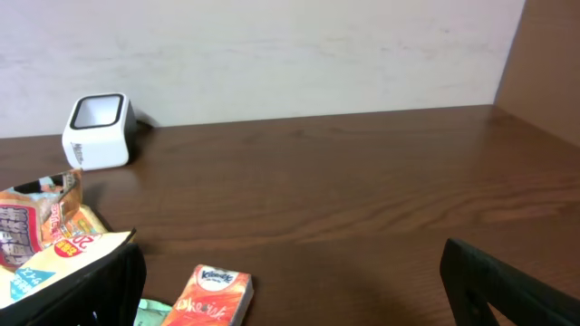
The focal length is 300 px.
[request] the tissue pack near (213, 294) less than 90 mm from the end effector fingertips
True or false?
[reply] false
